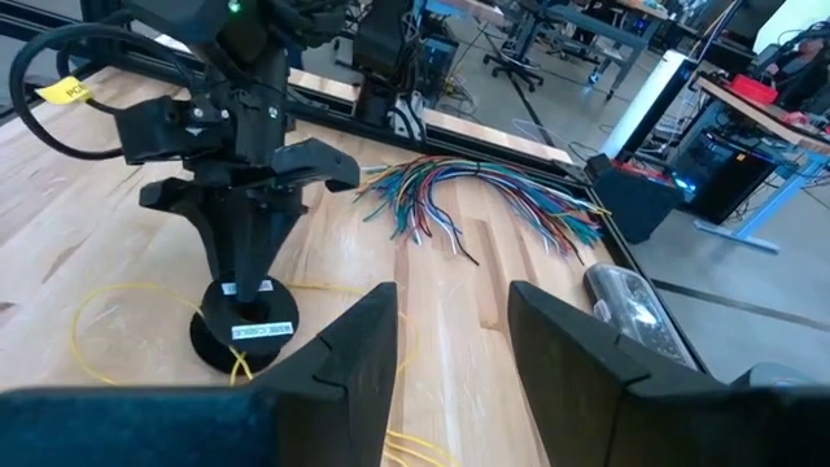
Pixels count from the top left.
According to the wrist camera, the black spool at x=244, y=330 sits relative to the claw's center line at 10.2 centimetres down.
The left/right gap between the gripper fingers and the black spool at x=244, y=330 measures 12.1 centimetres left.
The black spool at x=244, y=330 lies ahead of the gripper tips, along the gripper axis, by 13.8 centimetres.
